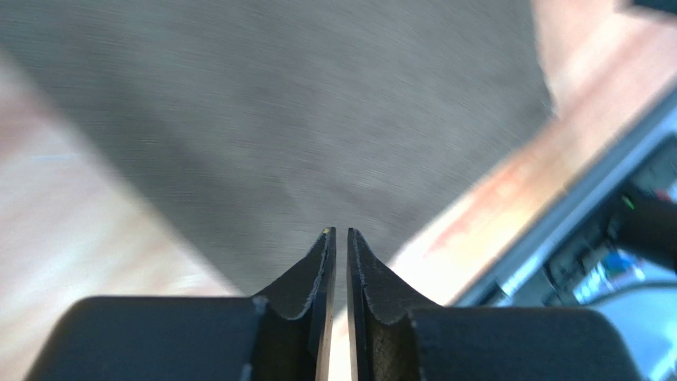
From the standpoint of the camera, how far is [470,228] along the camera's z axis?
0.26 m

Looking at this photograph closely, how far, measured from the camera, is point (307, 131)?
0.18 m

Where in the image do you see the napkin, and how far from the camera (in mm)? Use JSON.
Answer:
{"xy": [302, 111], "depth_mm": 173}

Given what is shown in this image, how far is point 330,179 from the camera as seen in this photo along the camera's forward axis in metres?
0.19

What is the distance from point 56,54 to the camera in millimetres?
125

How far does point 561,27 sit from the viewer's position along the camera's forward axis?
9.24 inches

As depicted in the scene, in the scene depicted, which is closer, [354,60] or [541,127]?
[354,60]

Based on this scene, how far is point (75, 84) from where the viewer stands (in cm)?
13.0

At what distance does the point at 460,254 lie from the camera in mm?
265

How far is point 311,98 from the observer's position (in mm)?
173

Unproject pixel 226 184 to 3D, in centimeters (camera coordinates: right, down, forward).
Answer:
(-5.7, -0.4, 16.8)

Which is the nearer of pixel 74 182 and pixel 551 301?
pixel 74 182

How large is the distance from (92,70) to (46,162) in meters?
0.04

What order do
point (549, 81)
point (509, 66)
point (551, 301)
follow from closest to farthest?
point (509, 66)
point (549, 81)
point (551, 301)

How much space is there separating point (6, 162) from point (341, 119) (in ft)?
0.46

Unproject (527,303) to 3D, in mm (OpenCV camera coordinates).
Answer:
(177, 105, 327)

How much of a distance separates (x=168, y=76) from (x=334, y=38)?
7.8 cm
